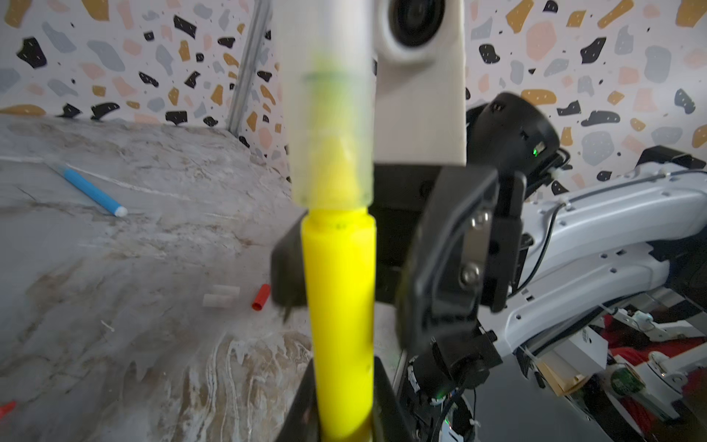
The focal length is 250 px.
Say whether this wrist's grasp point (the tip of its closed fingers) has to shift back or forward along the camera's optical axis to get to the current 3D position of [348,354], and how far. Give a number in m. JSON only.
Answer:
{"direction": "back", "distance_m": 0.035}

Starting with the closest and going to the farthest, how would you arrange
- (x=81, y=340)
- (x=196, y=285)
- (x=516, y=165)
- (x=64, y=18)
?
1. (x=516, y=165)
2. (x=81, y=340)
3. (x=196, y=285)
4. (x=64, y=18)

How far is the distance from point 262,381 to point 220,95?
72.5 centimetres

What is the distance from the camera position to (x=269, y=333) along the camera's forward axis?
1.134 feet

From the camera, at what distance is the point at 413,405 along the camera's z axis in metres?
0.37

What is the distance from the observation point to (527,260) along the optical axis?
231mm

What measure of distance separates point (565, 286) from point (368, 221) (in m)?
0.36

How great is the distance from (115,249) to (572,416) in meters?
0.93

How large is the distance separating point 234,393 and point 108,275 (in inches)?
7.87

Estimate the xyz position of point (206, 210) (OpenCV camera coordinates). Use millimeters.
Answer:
(-261, -37, 454)

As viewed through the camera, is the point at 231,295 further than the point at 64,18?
No

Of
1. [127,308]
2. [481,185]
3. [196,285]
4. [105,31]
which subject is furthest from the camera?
[105,31]

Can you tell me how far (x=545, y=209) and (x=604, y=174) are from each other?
1.383 ft

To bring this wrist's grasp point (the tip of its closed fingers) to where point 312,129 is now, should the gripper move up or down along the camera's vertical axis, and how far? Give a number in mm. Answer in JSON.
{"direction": "up", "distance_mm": 68}

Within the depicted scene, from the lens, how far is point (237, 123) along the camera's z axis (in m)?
0.79

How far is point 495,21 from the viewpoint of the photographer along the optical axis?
507 millimetres

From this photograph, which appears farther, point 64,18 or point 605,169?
point 605,169

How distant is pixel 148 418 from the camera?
0.23 meters

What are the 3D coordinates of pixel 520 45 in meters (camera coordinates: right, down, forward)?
(0.344, -0.352, 0.501)

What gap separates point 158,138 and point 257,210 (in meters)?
0.27

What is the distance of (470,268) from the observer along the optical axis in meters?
0.11

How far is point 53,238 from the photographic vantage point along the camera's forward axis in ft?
0.97

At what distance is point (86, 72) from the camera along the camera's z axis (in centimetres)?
46.5

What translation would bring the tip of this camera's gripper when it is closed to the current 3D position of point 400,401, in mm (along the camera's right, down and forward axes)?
(76, 180, 271)

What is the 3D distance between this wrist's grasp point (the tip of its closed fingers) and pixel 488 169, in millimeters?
94

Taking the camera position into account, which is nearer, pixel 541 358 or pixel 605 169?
pixel 605 169

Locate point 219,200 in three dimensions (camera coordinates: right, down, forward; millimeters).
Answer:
(-257, -59, 493)
